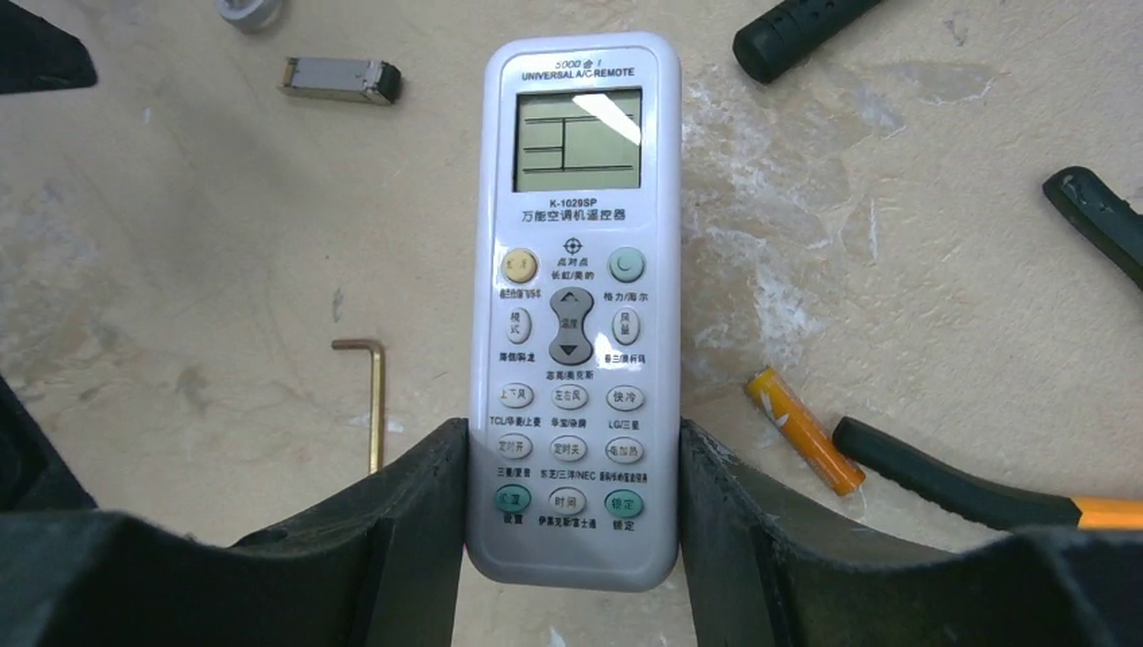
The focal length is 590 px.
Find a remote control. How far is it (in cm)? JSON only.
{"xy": [573, 407], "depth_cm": 13.0}
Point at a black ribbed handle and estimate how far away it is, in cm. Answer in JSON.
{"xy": [775, 41], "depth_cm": 18.2}
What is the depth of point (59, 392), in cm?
26.7
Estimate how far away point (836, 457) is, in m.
0.17
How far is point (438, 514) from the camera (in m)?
0.11
